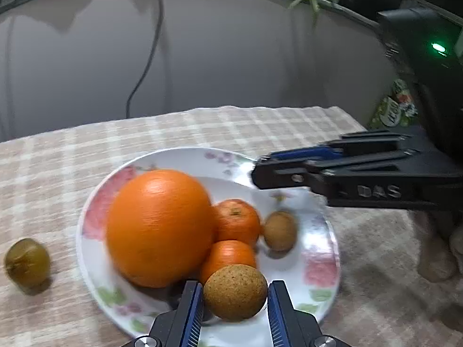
Would the horizontal pixel coordinate of the centre be larger than that of the green fruit at [27, 264]? Answer: yes
To swap the places of the green fruit at [27, 264] and the round tan fruit at [235, 292], which way in the image must the round tan fruit at [235, 292] move, left or right? Answer: left
If a curtain were drawn across the photo starting from the left edge, would the floral white plate at [323, 274] be hidden before the centre is? Answer: no
To make 'the round tan fruit at [235, 292] is ___ the camera than the brown fruit at [280, 230]' true, which would you put in the blank, farther from or closer to? Answer: closer to
